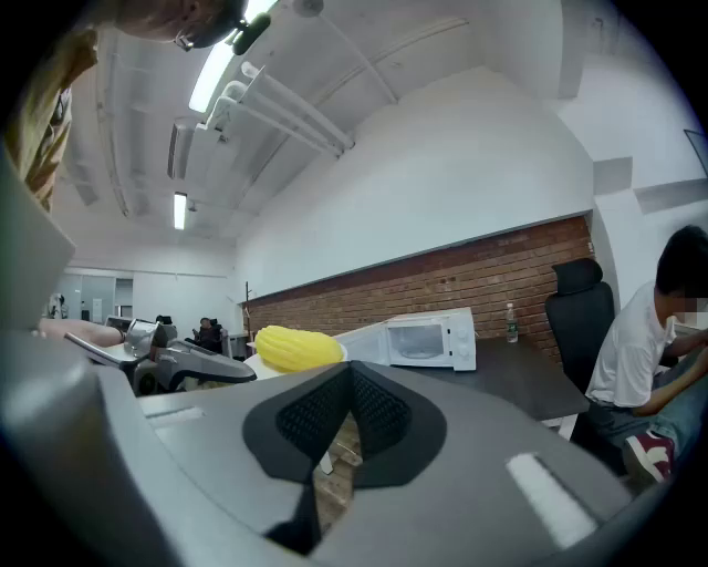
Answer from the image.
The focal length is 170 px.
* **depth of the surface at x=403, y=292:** 1.32 m
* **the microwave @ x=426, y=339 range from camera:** 0.77 m
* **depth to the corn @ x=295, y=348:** 0.20 m
